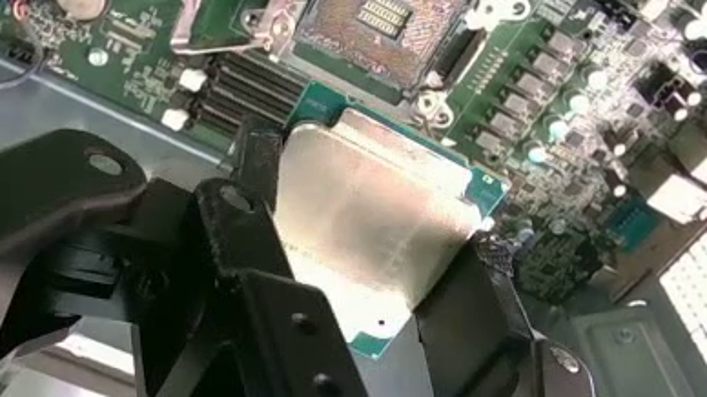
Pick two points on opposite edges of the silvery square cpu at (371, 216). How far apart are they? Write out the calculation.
Physical size ≈ 4.2 cm
Edge pixels: (286, 142), (439, 274)
Apparent size = √((439 − 286)² + (274 − 142)²) = 202 px
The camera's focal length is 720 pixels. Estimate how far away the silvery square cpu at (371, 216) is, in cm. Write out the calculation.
Depth = focal length × physical size / apparent size = 720 × 4.2 / 202 = 15.0 cm
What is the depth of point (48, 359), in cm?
21.0
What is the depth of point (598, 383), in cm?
30.0
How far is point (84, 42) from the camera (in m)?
0.31
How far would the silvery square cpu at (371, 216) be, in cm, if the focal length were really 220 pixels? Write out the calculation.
Depth = focal length × physical size / apparent size = 220 × 4.2 / 202 = 4.6 cm
